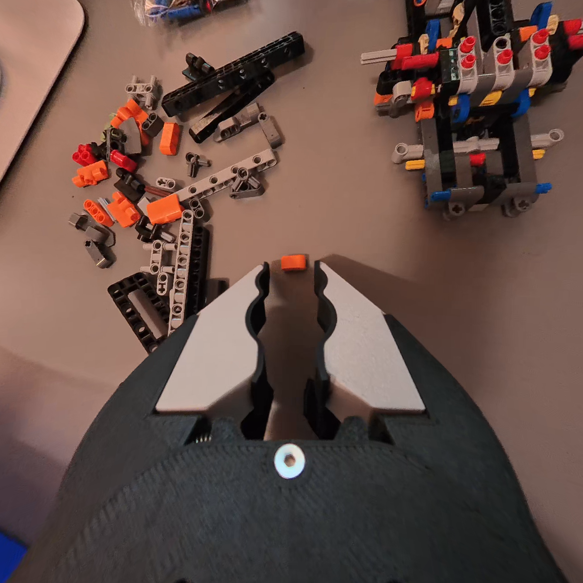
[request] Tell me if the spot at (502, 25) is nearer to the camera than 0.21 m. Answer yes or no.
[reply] yes
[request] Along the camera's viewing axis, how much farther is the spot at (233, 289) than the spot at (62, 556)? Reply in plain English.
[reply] Close to 0.068 m.
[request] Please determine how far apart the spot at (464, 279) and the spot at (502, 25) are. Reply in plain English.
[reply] Estimated: 0.124 m.
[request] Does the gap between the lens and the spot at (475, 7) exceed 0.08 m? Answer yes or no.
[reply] yes
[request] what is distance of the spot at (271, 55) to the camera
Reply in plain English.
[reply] About 0.157 m.
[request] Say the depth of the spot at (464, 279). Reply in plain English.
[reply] The camera is 0.140 m from the spot at (464, 279).
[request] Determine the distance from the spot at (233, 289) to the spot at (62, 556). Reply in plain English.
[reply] Looks like 0.082 m.
